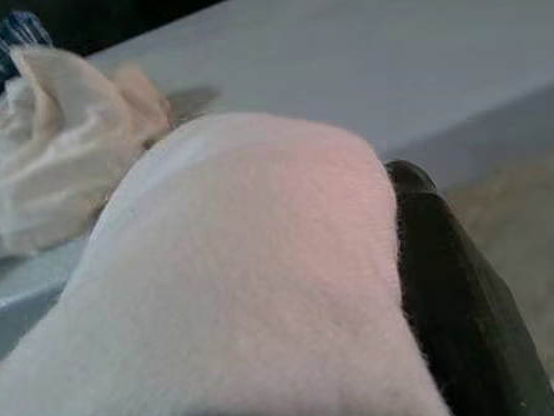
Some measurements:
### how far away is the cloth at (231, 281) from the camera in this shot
3.0 inches.

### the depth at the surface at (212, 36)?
29.5 inches.

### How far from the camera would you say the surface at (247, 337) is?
2.8 inches.

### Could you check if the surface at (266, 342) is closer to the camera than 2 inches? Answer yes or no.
No.

